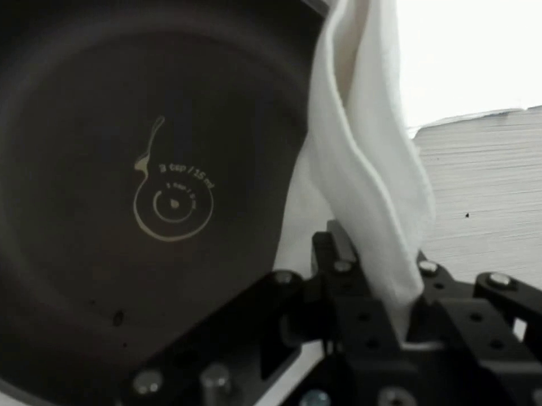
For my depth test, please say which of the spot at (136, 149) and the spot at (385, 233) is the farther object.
the spot at (136, 149)
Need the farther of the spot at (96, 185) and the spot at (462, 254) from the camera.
the spot at (462, 254)
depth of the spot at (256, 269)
341 mm
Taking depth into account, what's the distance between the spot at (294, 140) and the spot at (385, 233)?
194 mm
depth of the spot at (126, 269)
323 mm
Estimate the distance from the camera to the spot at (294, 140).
313 mm
